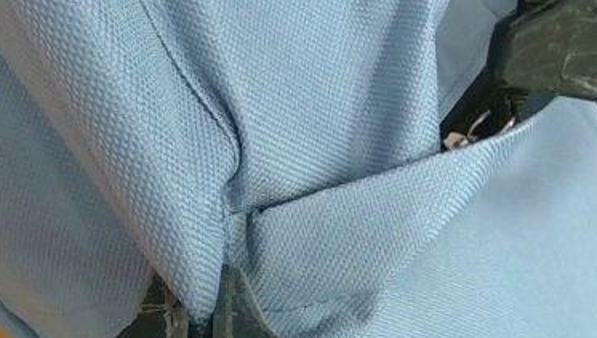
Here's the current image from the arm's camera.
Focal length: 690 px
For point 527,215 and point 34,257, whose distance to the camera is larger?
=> Point 527,215
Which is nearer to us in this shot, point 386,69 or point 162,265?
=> Point 162,265
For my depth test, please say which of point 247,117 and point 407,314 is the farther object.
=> Point 407,314
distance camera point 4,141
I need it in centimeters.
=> 13.5 centimeters
